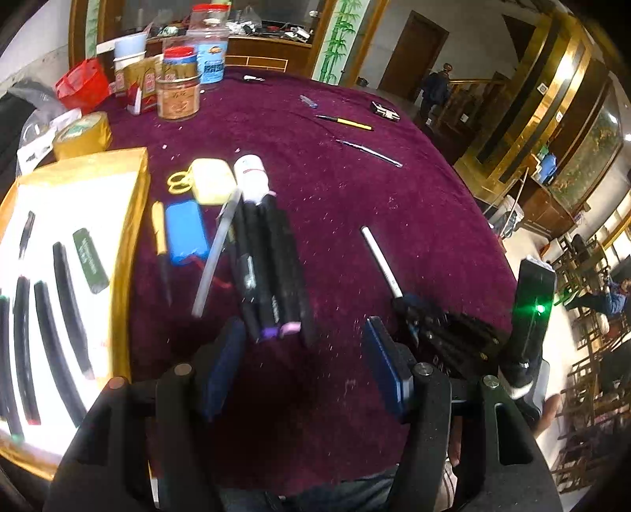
Who's farther from the camera here, the gold-rimmed tray @ column 134, row 221 or the pale yellow case @ column 211, row 185?
The pale yellow case
If I'm looking through this camera, how far away is the white bottle @ column 252, row 179?
Approximately 24.1 cm
Which is further off, the blue battery pack @ column 185, row 230 or the spot at column 448, row 305?
The spot at column 448, row 305
Next: the yellow-and-black pen @ column 345, row 122 or the grey pen @ column 217, row 252, which is closer to the camera?
The grey pen
how much further back is the spot at column 291, row 102 compared to the spot at column 191, row 66
Approximately 19.8 cm
How far into the scene is the spot at column 187, row 324, counting from the camera?
Approximately 16.8 cm
Which is the more distant of the spot at column 307, row 149 and the spot at column 265, row 426?
The spot at column 307, row 149
I'd like the distance from the camera to the spot at column 433, row 130.
Approximately 252.7 cm
